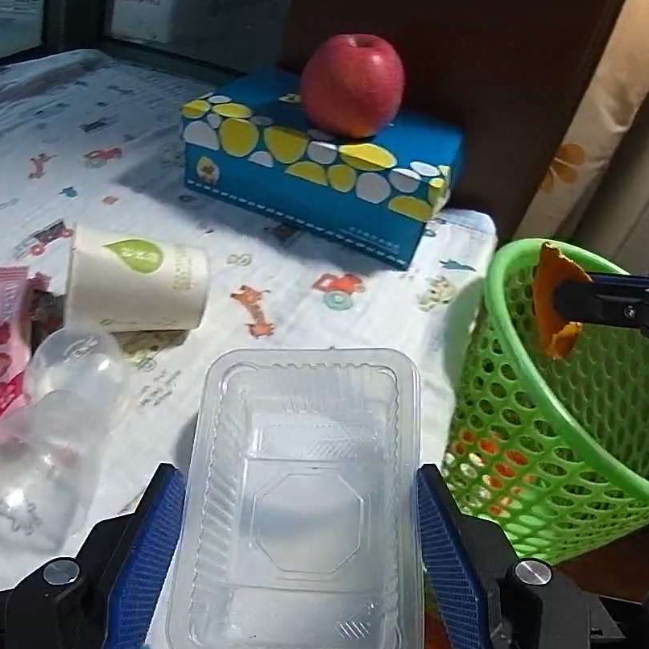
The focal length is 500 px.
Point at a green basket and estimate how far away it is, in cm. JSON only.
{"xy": [574, 452], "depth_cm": 26.9}
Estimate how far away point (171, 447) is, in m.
0.26
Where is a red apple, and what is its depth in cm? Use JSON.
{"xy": [350, 84], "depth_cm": 32.5}
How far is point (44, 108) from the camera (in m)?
0.52
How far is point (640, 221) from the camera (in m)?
0.60
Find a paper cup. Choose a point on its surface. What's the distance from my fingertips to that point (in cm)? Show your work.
Where the fingertips would meet: at (297, 478), depth ≈ 13.1 cm
Paper cup: at (126, 284), depth ≈ 26.2 cm
Ahead = object depth - fingertip depth = 26.2 - 13.1 = 13.1 cm
Right of the fingertips ≈ -9.5 cm
Down from the fingertips ≈ -7.0 cm
Straight-line distance = sqrt(ahead^2 + right^2 + down^2) = sqrt(13.1^2 + (-9.5)^2 + (-7.0)^2) = 17.6 cm
